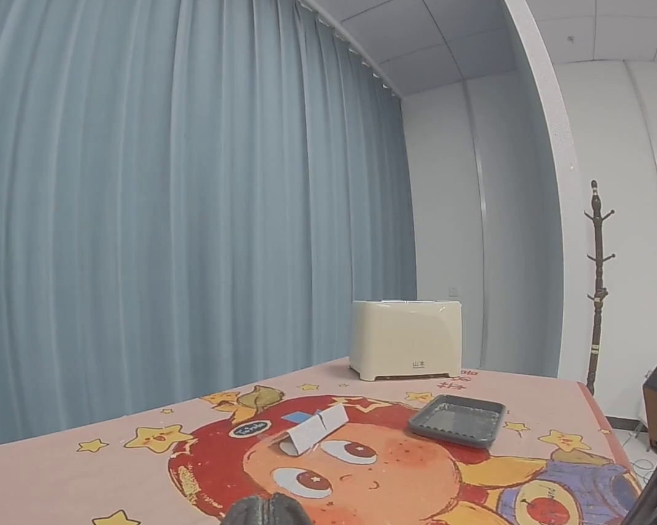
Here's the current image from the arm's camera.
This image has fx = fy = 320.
Tell me how far into the scene the surface at (397, 498) sits, measured from the camera. Reply in plain English. From the look of it, the surface at (397, 498) is 22.0 cm from the camera.
Tell me how far into the scene the surface at (432, 337) sits, measured from the camera. Reply in plain English. From the look of it, the surface at (432, 337) is 64.3 cm from the camera.
Tell me how far into the scene the surface at (183, 139) sits, measured from the camera. Reply in plain English. From the look of it, the surface at (183, 139) is 104.7 cm from the camera.
Tell me how far into the scene the surface at (133, 127) sits, measured from the camera. Reply in plain English. From the look of it, the surface at (133, 127) is 89.2 cm from the camera.
Tell me how far into the scene the surface at (501, 205) sits, measured from the camera. Reply in plain English. From the look of it, the surface at (501, 205) is 254.4 cm from the camera.
Tell me how far into the scene the surface at (102, 227) sits, measured from the camera. Reply in plain English. From the look of it, the surface at (102, 227) is 77.6 cm from the camera.
